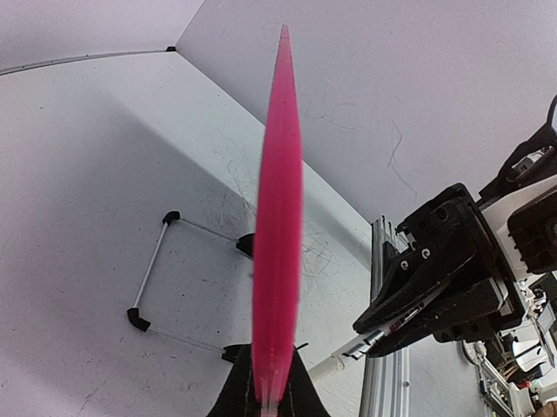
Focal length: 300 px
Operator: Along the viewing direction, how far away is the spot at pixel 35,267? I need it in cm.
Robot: about 20.4 centimeters
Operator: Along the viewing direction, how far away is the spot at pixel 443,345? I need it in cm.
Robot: about 58.6 centimeters
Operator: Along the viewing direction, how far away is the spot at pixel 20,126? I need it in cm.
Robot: about 26.8 centimeters
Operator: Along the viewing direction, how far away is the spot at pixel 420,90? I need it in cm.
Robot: about 60.2 centimeters
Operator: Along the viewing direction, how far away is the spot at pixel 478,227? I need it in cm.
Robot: about 14.8 centimeters
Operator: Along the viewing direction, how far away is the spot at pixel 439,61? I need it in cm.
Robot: about 55.7 centimeters
